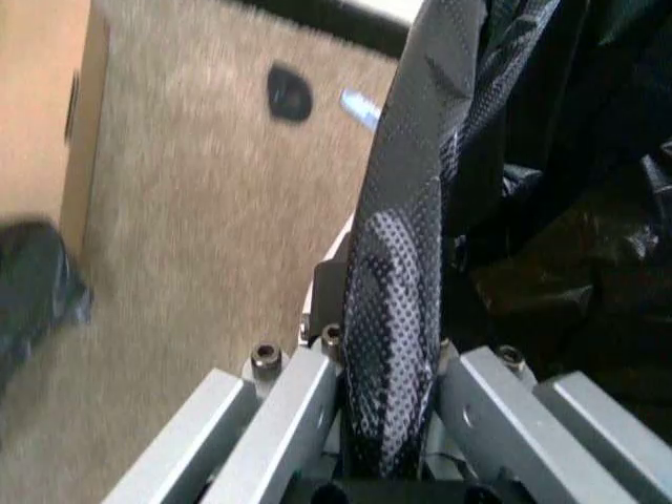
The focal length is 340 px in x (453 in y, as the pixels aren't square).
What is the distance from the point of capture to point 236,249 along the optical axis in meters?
0.38

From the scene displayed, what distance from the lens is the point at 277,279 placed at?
38.8 centimetres

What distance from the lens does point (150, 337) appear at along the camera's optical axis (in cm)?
33.1

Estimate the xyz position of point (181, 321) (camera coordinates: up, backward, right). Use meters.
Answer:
(-0.051, -0.343, -0.155)

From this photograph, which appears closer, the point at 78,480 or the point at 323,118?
the point at 78,480

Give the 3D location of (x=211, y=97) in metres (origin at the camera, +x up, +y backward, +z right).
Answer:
(0.138, -0.396, -0.143)

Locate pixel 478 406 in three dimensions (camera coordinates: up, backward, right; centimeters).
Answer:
(-2.5, -7.5, 3.2)

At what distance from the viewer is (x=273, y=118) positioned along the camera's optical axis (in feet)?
1.38

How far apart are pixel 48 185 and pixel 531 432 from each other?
346 mm

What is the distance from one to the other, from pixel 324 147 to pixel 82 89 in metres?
0.26

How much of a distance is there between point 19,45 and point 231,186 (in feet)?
0.63

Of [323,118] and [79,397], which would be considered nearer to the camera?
[79,397]

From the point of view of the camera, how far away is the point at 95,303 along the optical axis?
0.32 meters

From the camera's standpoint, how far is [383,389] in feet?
0.27

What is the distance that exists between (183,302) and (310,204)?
16.7 cm

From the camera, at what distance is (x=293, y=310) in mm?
388

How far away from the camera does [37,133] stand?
0.27 metres

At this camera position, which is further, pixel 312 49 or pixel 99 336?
pixel 312 49

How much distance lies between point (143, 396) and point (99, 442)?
4.3 cm

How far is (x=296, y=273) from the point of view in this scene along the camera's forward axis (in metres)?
0.40

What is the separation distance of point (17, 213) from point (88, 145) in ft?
0.28
